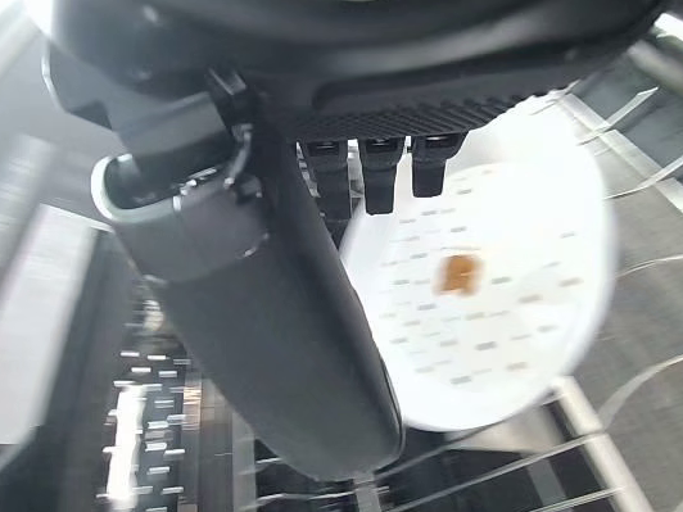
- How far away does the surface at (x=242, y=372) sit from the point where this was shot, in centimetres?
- Approximately 7.2 centimetres.
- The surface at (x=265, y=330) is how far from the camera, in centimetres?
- Approximately 6.7 centimetres.
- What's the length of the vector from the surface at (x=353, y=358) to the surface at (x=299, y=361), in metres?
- Approximately 0.012 metres.
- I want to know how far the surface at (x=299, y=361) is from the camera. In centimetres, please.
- Approximately 7.4 centimetres.
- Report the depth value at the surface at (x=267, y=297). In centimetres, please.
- Approximately 6.3 centimetres.
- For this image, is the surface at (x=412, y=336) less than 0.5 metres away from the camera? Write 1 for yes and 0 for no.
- 1
